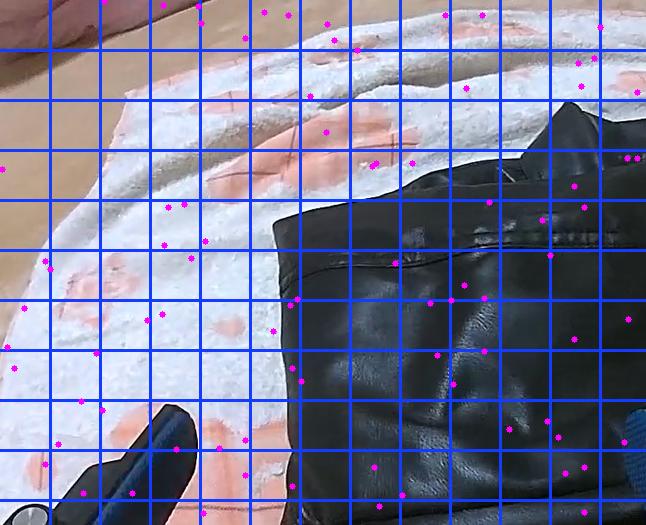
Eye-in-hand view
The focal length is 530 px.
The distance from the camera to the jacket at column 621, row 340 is nineteen centimetres.
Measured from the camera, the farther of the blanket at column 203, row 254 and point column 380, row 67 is point column 380, row 67.
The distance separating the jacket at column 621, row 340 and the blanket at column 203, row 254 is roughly twenty-four centimetres.
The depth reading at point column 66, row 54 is seventy-six centimetres.
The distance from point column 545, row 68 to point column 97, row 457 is forty-five centimetres.
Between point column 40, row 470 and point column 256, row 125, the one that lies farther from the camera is point column 256, row 125.
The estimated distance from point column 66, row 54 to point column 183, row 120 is fifty-two centimetres.
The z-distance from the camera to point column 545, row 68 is forty-two centimetres.
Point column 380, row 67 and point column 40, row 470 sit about thirty-eight centimetres from each other.
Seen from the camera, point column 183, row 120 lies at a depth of forty-two centimetres.
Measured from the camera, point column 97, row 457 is twenty-four centimetres away.
